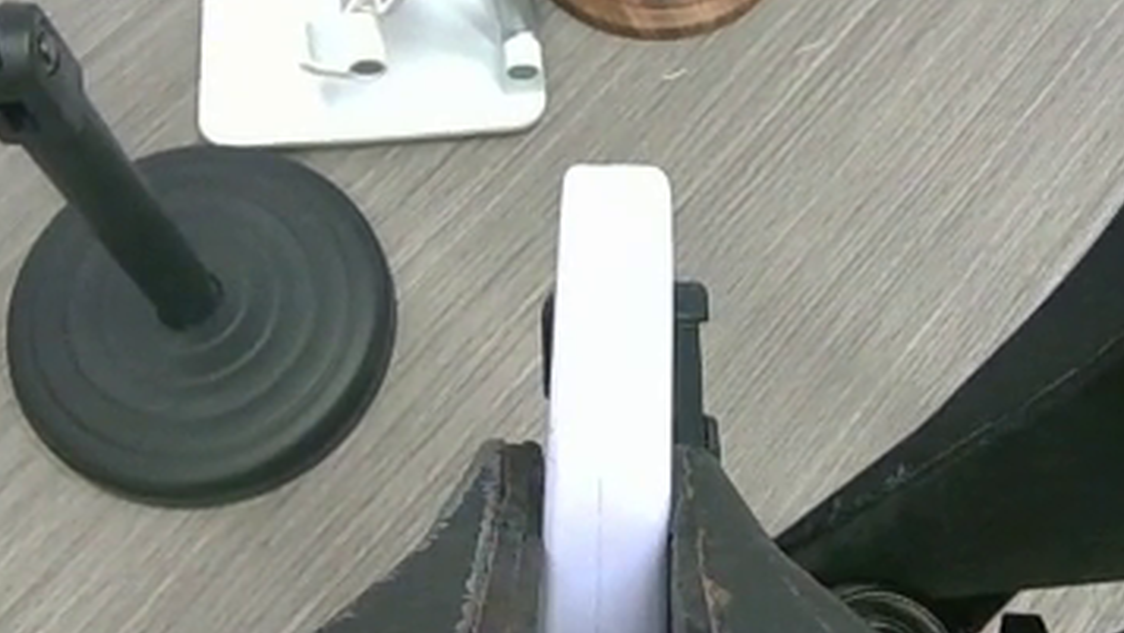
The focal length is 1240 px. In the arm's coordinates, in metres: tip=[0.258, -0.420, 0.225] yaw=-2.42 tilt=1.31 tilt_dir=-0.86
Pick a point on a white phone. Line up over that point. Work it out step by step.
White phone: at (612, 319)
Where the gripper would land: (601, 476)
Error right in the picture: about 0.000 m
Error up in the picture: about 0.007 m
Picture right, in the arm's axes = (cos(yaw), sin(yaw)) = (cos(-2.42), sin(-2.42)) = (-0.751, -0.661)
Picture up, in the arm's axes = (-sin(yaw), cos(yaw)) = (0.661, -0.751)
Move = error right * picture right + error up * picture up = 0.000 * (-0.751, -0.661) + 0.007 * (0.661, -0.751) = (0.005, -0.005) m
Target = tip + move = (0.258, -0.420) + (0.005, -0.005) = (0.263, -0.425) m
Length of the move = sqrt(0.005^2 + (-0.005)^2) = 0.007 m
Lined up already (within 0.02 m)? 0.007 < 0.02, so yes
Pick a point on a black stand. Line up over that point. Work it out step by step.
Black stand: at (203, 319)
Where the gripper would land: (601, 476)
Error right in the picture: about -0.111 m
Error up in the picture: about 0.103 m
Picture right, in the arm's axes = (cos(yaw), sin(yaw)) = (cos(-2.42), sin(-2.42)) = (-0.751, -0.661)
Picture up, in the arm's axes = (-sin(yaw), cos(yaw)) = (0.661, -0.751)
Move = error right * picture right + error up * picture up = -0.111 * (-0.751, -0.661) + 0.103 * (0.661, -0.751) = (0.151, -0.004) m
Target = tip + move = (0.258, -0.420) + (0.151, -0.004) = (0.409, -0.424) m
Length of the move = sqrt(0.151^2 + (-0.004)^2) = 0.151 m
Lined up already (within 0.02 m)? 0.151 >= 0.02, so no
